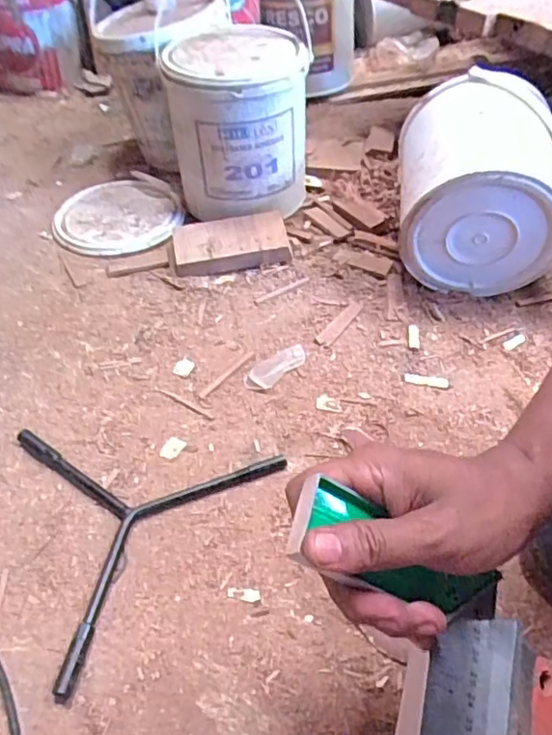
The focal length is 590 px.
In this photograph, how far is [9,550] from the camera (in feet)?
1.625

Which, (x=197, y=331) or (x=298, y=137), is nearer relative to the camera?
(x=197, y=331)

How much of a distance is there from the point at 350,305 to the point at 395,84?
27.13 inches

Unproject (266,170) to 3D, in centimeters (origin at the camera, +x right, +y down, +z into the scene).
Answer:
(-1.2, -25.5, 76.1)

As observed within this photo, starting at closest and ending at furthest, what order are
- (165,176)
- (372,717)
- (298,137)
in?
(372,717), (298,137), (165,176)

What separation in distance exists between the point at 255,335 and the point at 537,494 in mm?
437

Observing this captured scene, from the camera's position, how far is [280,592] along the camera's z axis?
46.4cm

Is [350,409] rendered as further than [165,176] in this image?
No

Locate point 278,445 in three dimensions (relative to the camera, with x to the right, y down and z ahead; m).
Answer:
(0.002, 0.074, 0.564)

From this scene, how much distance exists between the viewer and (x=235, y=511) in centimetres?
51.4

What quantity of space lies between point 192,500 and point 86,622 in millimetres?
128

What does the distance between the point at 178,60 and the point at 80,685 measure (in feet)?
2.213

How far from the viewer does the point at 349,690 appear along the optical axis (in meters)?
0.413

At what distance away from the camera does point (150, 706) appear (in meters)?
0.412

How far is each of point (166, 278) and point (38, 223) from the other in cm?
25.7

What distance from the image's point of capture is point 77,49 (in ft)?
3.835

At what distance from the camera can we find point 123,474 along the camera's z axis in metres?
0.543

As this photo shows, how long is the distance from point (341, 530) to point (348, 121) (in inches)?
38.04

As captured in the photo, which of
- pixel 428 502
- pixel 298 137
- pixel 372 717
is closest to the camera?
pixel 428 502

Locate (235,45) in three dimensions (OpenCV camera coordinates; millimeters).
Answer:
(-50, -402, 737)

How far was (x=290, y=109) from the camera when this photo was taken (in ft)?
2.387

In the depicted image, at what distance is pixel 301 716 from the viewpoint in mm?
404

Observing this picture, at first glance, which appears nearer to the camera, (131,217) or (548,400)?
(548,400)
